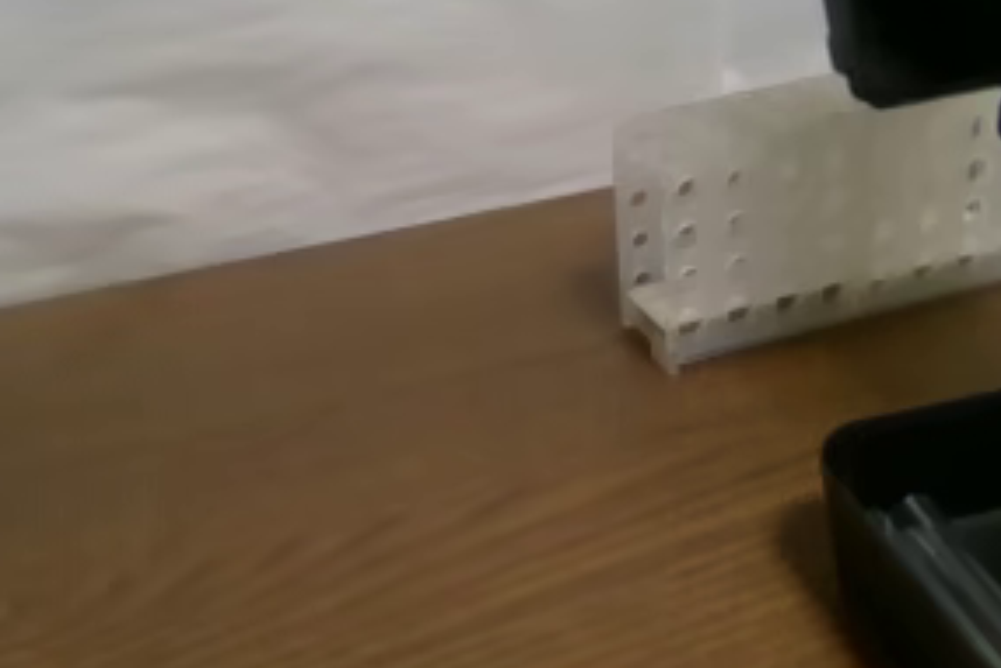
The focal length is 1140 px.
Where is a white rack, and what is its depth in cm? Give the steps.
Position in the image: (820, 211)
Edges: (791, 84), (851, 315)
Size in the image = √((851 − 791)² + (315 − 84)²) = 239 px
Physical size ≈ 10.3 cm
Distance from the camera = focal length × physical size ÷ size in the image = 1140 × 10.3 ÷ 239 = 49.1 cm
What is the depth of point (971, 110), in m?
0.456
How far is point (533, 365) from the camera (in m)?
0.501
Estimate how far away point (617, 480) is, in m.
0.418
